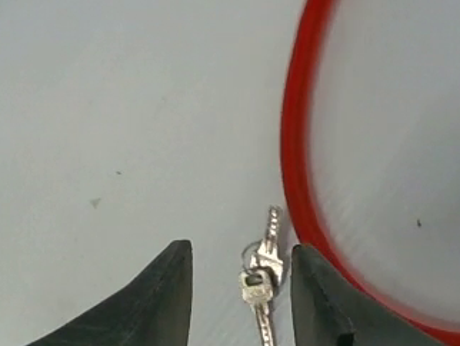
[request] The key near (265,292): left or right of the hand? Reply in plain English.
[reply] Confirmed: right.
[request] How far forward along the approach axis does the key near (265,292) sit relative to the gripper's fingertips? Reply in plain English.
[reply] Roughly 2.1 in ahead of the tips.
